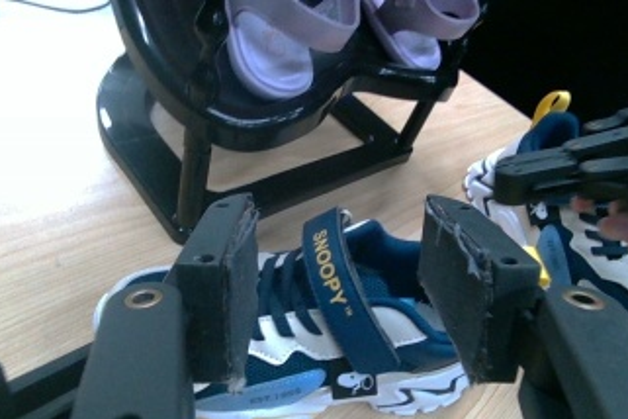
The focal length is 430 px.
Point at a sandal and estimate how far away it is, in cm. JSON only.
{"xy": [280, 28], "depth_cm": 21.1}
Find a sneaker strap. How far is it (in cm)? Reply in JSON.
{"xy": [362, 339], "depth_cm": 18.6}
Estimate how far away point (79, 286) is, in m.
0.248
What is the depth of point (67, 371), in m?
0.069
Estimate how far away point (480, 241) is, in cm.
8.9
